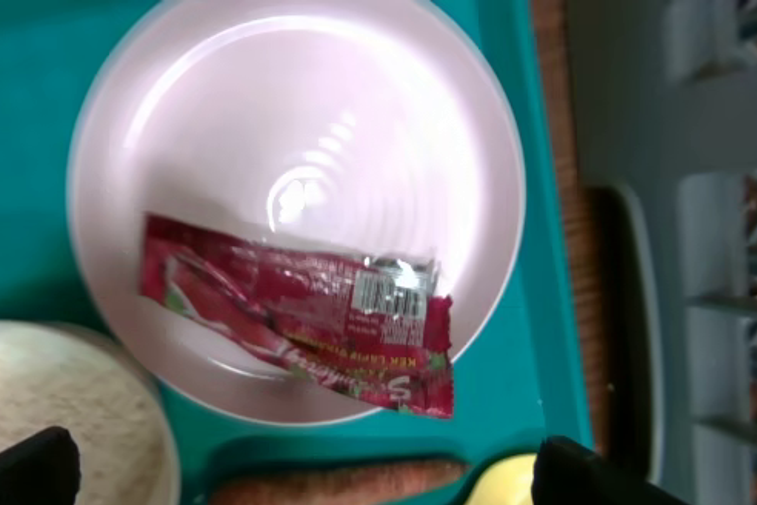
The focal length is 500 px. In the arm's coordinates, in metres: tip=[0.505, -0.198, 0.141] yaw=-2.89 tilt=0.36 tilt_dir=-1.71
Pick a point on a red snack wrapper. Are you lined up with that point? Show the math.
Red snack wrapper: pixel (339, 316)
Going straight down, the gripper lands at: (265, 326)
Error right in the picture ~ 0.032 m
Error up in the picture ~ 0.002 m
Picture right, in the arm's axes = (cos(yaw), sin(yaw)) = (cos(-2.89), sin(-2.89)) = (-0.969, -0.249)
Picture up, in the arm's axes = (-sin(yaw), cos(yaw)) = (0.249, -0.969)
Move = error right * picture right + error up * picture up = 0.032 * (-0.969, -0.249) + 0.002 * (0.249, -0.969) = (-0.031, -0.010) m
Goal = tip + move = (0.505, -0.198) + (-0.031, -0.010) = (0.474, -0.208) m
Length of the move = sqrt((-0.031)**2 + (-0.010)**2) = 0.033 m
Lined up (within 0.02 m)? 0.033 >= 0.02, so no
